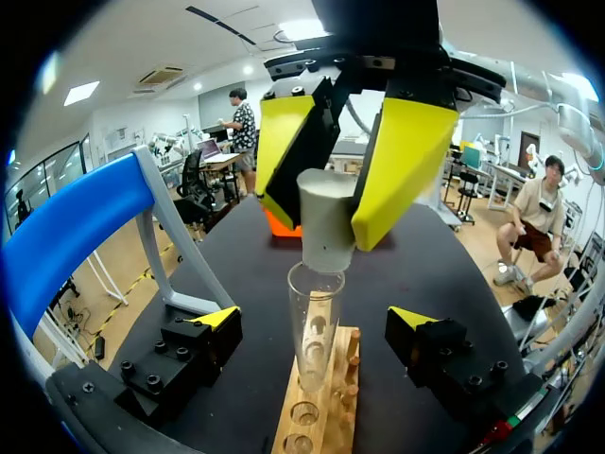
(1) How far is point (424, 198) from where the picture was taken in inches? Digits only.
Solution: 95.4
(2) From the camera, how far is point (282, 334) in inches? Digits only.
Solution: 10.3
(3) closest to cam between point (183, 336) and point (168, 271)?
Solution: point (183, 336)
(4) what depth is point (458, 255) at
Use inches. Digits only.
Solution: 15.3
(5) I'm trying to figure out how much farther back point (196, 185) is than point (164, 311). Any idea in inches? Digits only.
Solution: 45.9
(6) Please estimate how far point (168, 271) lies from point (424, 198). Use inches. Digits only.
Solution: 124.0
